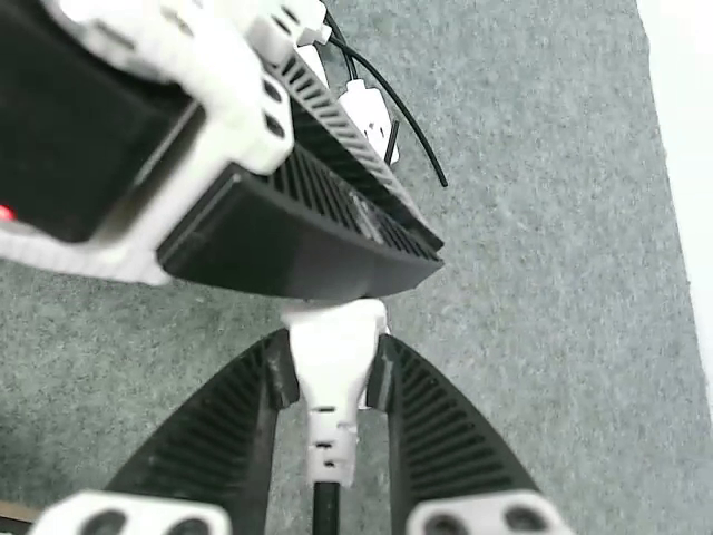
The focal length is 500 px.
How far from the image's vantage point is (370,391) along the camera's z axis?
122 millimetres

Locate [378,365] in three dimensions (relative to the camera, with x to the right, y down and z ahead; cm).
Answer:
(0.6, 2.5, 12.3)

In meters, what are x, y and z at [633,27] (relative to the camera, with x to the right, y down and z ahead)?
(0.270, -0.226, 0.486)

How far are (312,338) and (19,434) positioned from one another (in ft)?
0.68

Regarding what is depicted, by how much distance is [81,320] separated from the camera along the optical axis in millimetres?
269

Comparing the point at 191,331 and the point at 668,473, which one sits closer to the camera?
the point at 191,331

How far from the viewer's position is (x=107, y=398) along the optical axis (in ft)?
0.88

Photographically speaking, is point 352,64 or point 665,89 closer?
point 352,64

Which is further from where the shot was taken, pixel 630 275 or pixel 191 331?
pixel 630 275

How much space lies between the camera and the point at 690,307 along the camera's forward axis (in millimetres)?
464

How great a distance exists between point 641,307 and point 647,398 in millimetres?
76

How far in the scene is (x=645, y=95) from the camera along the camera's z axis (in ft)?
1.57

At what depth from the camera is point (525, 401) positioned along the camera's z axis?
374mm

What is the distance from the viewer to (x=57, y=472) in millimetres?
254

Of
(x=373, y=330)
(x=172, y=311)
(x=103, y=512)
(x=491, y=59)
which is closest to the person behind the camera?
(x=103, y=512)

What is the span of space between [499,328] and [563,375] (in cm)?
6.7

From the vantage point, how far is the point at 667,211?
18.54 inches

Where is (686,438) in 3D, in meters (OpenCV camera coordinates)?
(0.288, 0.152, 0.435)

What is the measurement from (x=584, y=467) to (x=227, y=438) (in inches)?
14.82

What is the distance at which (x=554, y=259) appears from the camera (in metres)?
0.41

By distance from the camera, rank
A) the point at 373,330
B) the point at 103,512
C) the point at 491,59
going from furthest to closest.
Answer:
the point at 491,59 > the point at 373,330 > the point at 103,512

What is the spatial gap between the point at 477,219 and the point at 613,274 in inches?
5.61

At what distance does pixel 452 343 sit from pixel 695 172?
0.29 m
